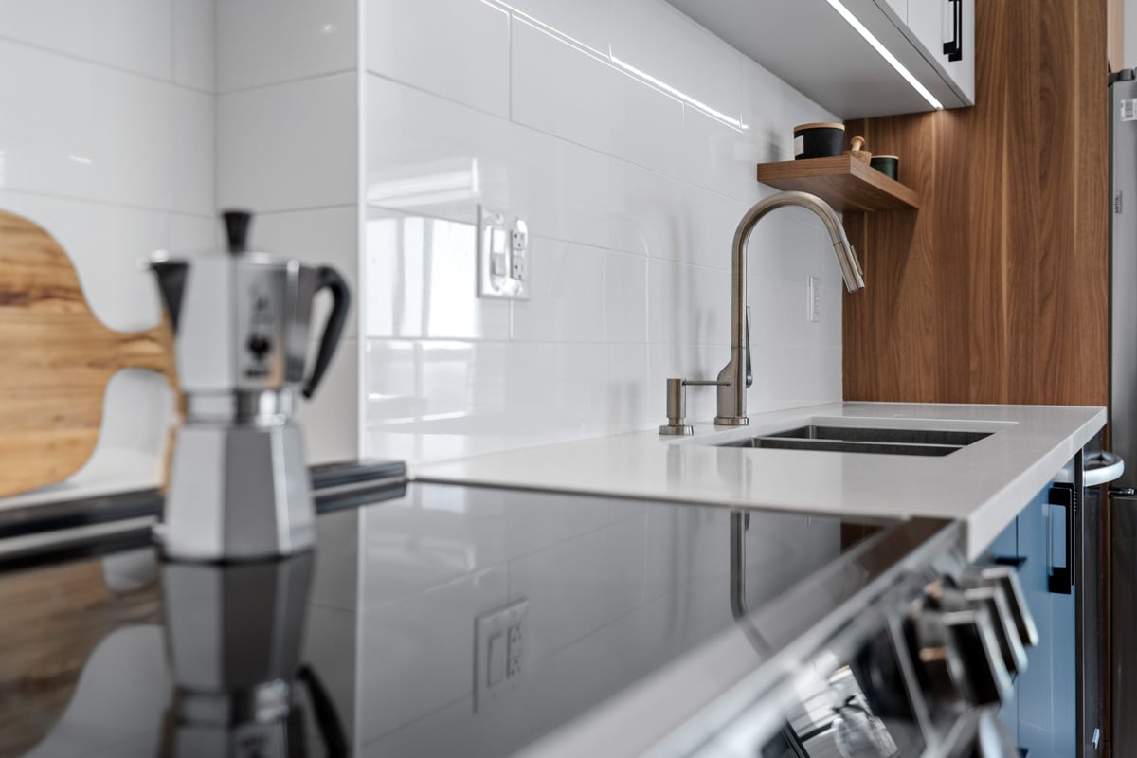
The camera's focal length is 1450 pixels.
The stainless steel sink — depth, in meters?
2.67
